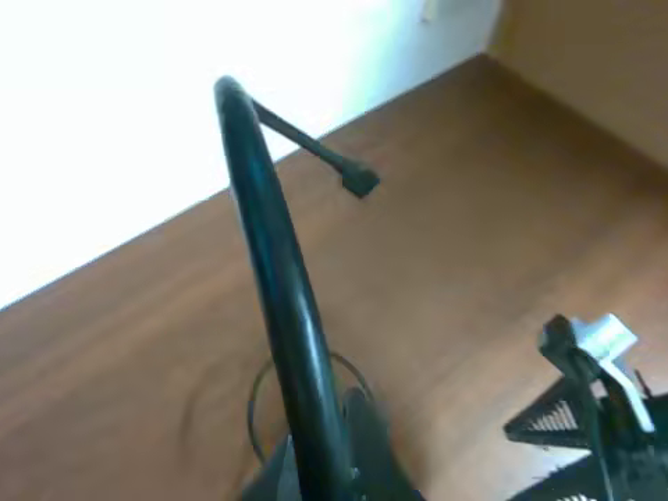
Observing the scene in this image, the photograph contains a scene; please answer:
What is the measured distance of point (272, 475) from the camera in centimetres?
6.1

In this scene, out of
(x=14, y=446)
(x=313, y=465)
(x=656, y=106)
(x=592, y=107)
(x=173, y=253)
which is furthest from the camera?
(x=592, y=107)

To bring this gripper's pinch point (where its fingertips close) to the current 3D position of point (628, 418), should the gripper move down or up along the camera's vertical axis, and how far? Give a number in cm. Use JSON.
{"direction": "down", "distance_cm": 7.5}

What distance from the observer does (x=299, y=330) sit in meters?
0.065

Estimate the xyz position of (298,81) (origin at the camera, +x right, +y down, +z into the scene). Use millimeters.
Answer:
(-50, -242, 647)

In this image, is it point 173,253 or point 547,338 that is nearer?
point 547,338

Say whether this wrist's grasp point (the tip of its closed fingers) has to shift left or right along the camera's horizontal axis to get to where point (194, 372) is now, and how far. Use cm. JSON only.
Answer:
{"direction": "left", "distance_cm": 16.3}

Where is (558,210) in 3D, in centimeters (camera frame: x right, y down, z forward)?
(35.4, -6.2, 70.1)

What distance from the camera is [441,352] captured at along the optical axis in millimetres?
556

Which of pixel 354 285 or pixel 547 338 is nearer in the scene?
pixel 547 338

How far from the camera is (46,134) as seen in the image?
0.457m

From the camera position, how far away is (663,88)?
726mm

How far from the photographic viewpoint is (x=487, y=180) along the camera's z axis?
0.729m

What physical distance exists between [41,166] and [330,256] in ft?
1.150

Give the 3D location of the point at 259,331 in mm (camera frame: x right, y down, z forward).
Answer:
(-91, 100, 558)

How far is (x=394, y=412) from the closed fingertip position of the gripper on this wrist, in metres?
0.448

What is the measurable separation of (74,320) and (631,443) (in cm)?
57.2

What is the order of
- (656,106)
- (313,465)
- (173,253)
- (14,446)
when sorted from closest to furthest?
(313,465) → (14,446) → (173,253) → (656,106)

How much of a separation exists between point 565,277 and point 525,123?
0.334m

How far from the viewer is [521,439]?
1.277 ft

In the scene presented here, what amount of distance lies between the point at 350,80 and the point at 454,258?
0.329 m

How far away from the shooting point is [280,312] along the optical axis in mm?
66

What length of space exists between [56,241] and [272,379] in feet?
1.018

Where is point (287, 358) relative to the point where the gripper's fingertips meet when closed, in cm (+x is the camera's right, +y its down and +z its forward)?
(-0.8, -1.8, -3.0)

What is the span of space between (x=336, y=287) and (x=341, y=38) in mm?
357

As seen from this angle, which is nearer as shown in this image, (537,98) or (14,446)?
(14,446)

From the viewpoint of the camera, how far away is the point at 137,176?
56.7 cm
